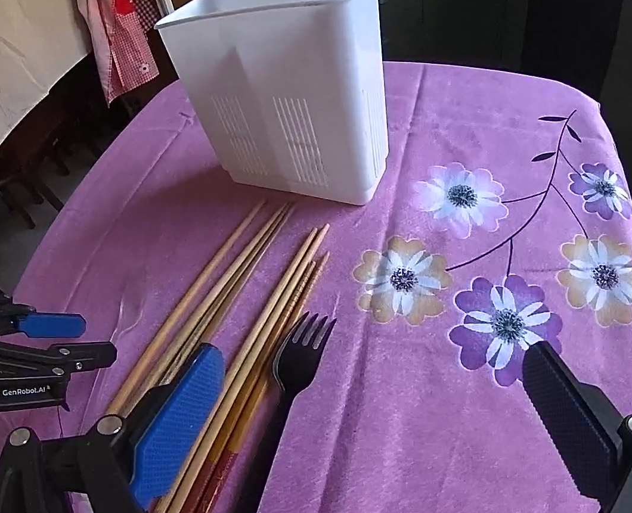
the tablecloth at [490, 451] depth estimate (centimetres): 16
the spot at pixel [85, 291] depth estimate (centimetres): 29
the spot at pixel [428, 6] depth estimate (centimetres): 136
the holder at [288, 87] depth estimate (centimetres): 20
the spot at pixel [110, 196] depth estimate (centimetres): 36
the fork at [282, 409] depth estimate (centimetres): 20
